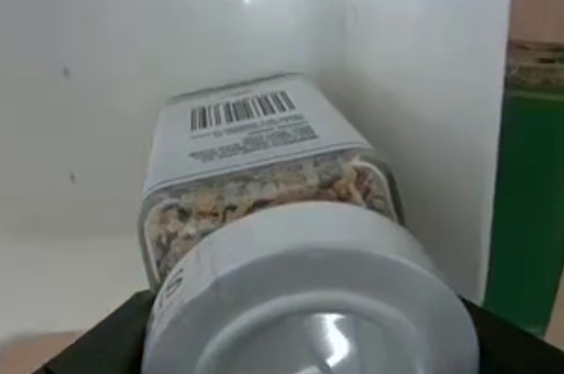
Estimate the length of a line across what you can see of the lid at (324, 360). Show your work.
Real size ~ 4.1 cm
Edge pixels: (147, 360), (476, 360)
Size in pixels = 476 - 147 = 329 px
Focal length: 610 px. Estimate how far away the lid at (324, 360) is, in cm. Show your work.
Distance = focal length * real size / size in pixels = 610 * 4.1 / 329 = 7.6 cm
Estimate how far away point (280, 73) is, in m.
0.170
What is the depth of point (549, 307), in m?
0.155
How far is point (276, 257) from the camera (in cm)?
7.1
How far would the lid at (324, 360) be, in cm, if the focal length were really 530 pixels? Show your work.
Distance = focal length * real size / size in pixels = 530 * 4.1 / 329 = 6.6 cm
